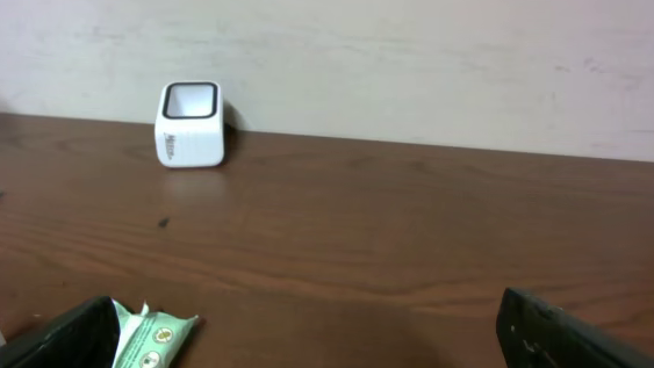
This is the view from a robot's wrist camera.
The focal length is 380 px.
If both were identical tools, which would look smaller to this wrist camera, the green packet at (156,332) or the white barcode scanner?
the white barcode scanner

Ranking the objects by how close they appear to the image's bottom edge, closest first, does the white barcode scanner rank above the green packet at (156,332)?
no

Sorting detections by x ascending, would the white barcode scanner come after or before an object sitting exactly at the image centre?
before

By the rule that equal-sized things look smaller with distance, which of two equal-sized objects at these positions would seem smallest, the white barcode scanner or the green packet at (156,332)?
the white barcode scanner

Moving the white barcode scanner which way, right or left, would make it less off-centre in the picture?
right

